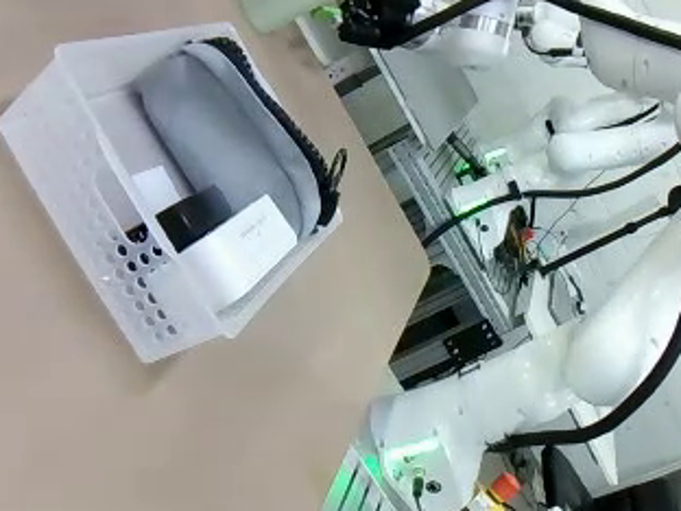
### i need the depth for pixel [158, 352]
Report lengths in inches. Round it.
Around 20 in

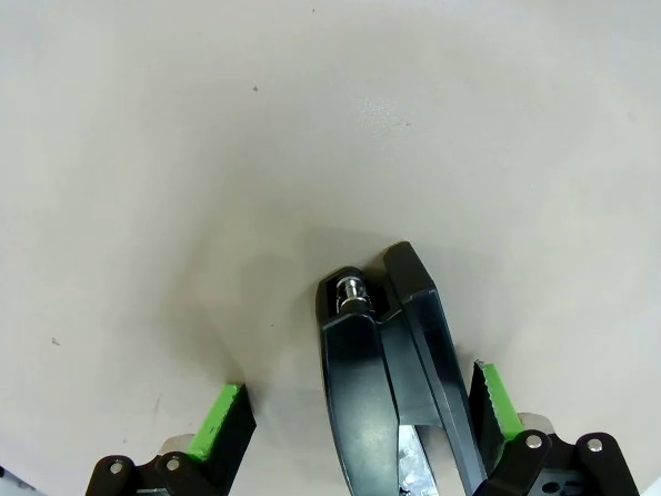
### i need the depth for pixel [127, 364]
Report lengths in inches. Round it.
Around 5 in

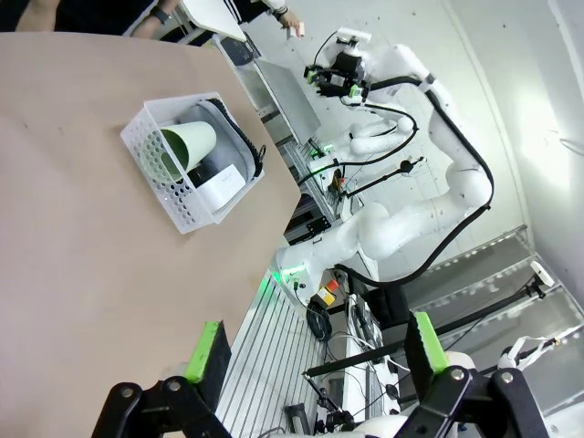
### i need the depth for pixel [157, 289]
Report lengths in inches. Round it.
Around 16 in

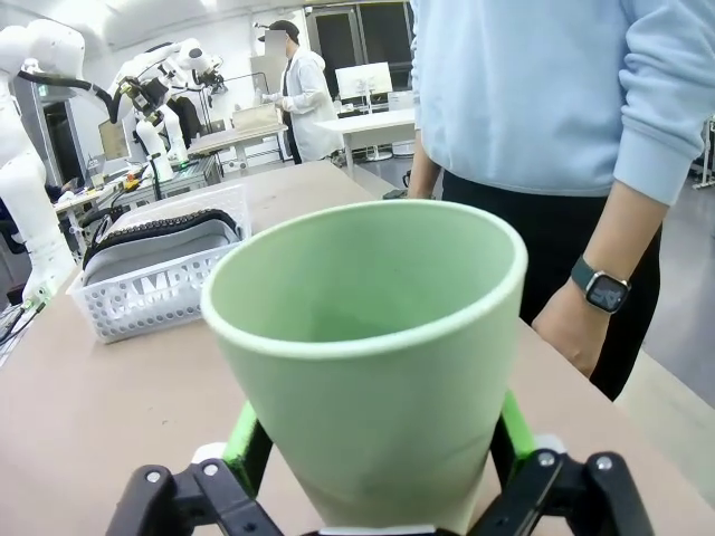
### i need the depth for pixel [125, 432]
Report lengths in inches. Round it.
Around 11 in

